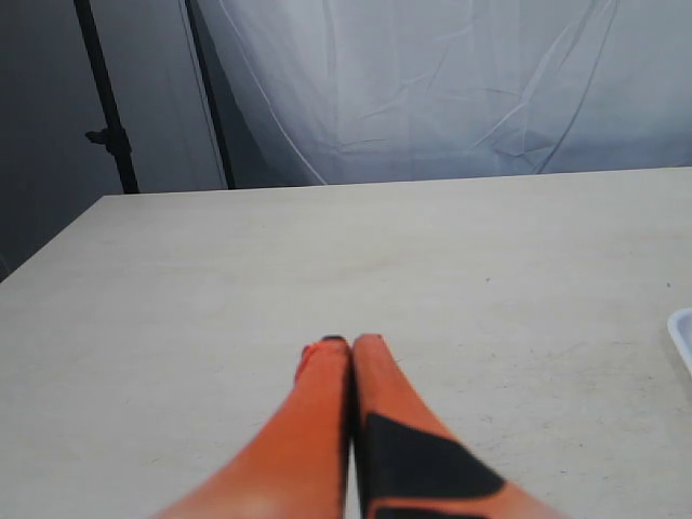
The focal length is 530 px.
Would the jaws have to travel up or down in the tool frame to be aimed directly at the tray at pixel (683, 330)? You'd move down.
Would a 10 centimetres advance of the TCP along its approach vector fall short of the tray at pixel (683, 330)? Yes
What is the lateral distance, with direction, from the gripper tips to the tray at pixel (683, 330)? From here, 10 inches right.
